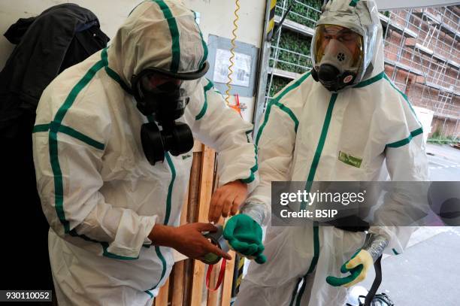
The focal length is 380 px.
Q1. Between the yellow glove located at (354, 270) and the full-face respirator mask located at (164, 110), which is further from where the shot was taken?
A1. yellow glove

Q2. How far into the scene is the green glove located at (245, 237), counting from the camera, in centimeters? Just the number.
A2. 98.5

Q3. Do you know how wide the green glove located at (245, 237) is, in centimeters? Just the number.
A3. 9.1

